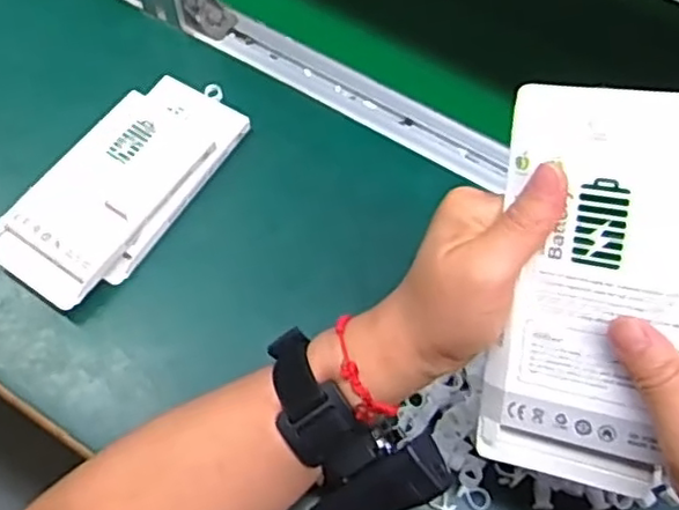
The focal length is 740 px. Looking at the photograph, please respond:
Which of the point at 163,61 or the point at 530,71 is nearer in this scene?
the point at 163,61

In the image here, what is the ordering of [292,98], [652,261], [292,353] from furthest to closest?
[292,98] > [292,353] > [652,261]

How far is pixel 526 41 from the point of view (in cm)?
73.1

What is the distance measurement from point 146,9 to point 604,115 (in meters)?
0.412

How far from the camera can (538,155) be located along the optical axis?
0.318m

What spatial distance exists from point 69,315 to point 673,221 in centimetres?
36.1

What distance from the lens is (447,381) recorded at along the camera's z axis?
452mm

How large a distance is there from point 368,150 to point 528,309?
242mm

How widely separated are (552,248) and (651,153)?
0.055 meters

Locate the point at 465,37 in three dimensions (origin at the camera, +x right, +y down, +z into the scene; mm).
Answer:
(137, -237, 800)

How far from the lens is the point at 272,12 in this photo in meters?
0.629

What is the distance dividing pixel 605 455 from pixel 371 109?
32.4 cm

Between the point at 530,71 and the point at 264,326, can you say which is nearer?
the point at 264,326

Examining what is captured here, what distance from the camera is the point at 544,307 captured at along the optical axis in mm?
329

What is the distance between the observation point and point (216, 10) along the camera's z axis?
585 mm

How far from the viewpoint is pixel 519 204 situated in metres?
0.315

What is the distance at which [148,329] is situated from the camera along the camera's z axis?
48.5 cm

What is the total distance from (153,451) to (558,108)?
0.253 metres

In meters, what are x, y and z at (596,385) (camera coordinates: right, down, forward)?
(0.110, 0.056, 0.325)

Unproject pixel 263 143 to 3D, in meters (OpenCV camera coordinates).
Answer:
(-0.057, -0.083, 0.541)

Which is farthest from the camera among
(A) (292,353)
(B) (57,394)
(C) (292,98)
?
(C) (292,98)

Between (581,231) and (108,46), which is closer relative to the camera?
(581,231)

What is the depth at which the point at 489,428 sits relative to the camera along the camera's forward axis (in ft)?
1.150
